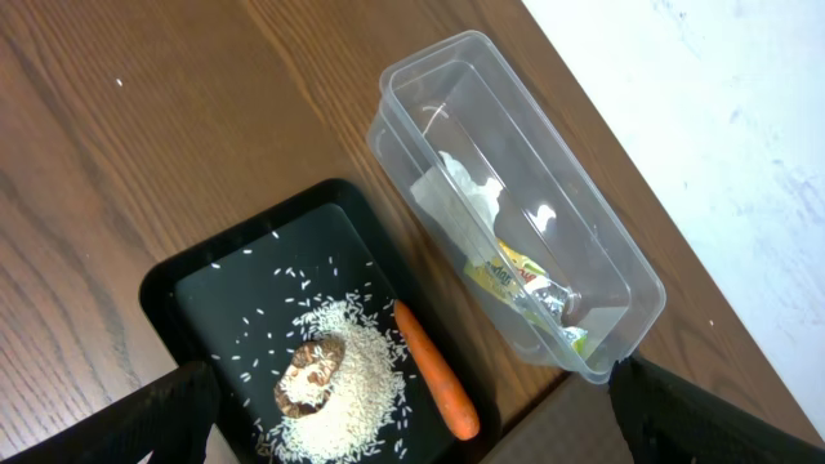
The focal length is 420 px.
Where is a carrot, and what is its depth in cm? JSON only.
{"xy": [454, 404], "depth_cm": 36.7}
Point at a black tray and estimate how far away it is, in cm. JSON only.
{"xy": [199, 297], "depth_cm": 34.0}
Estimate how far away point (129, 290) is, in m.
0.323
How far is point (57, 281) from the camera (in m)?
0.308
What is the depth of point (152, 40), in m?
0.379
